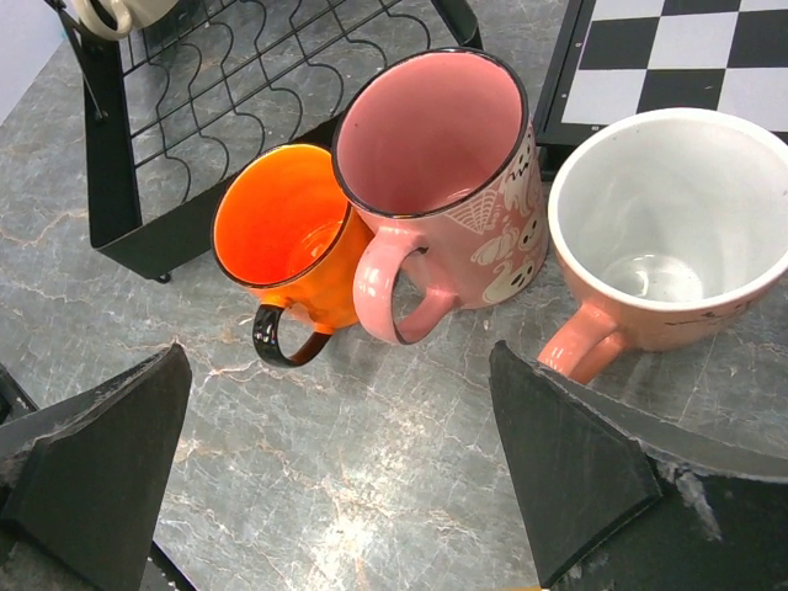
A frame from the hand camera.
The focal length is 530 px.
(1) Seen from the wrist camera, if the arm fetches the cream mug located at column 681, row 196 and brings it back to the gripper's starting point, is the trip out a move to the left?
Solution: No.
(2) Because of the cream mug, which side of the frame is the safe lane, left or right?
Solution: Left.
